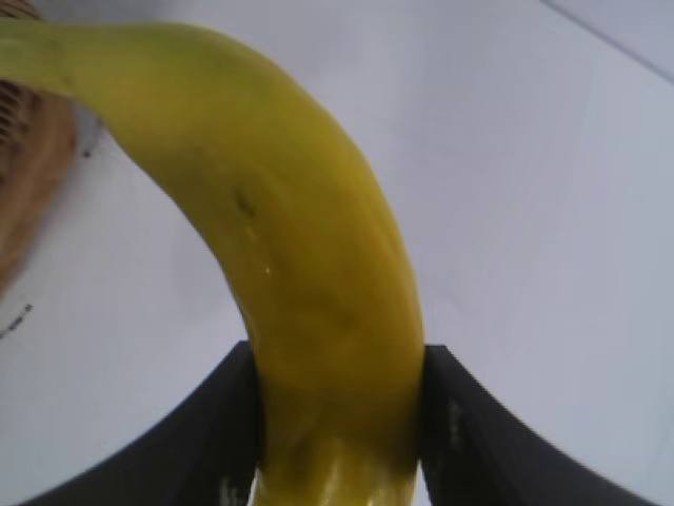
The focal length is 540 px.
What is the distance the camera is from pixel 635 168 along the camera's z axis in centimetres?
33.9

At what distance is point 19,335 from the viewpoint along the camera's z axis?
29.6 cm

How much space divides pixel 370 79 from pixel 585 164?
143 mm

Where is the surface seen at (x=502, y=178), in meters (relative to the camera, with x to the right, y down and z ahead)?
(0.099, -0.038, 0.329)

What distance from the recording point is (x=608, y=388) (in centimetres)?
33.7

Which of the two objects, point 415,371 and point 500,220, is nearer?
point 415,371

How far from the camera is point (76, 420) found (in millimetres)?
299

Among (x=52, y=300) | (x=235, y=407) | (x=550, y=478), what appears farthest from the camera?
(x=52, y=300)

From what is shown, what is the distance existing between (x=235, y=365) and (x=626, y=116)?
1.060ft

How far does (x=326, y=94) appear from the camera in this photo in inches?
12.44

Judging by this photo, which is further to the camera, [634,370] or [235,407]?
[634,370]

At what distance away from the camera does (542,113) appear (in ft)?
1.090

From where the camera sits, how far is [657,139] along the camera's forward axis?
1.119ft

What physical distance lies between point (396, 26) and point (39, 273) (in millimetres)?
246

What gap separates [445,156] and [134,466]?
0.281m

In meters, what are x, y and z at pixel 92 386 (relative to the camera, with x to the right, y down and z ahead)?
(-0.137, 0.080, 0.301)

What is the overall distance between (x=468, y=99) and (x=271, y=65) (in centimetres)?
11.9

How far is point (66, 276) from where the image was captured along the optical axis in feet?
0.982

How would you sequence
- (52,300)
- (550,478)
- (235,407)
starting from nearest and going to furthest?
(550,478) < (235,407) < (52,300)

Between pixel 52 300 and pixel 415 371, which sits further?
pixel 52 300

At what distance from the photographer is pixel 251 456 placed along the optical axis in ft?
0.351

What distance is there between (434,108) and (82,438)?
0.274m

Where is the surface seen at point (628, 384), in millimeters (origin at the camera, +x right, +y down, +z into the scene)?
(179, 89, 339)
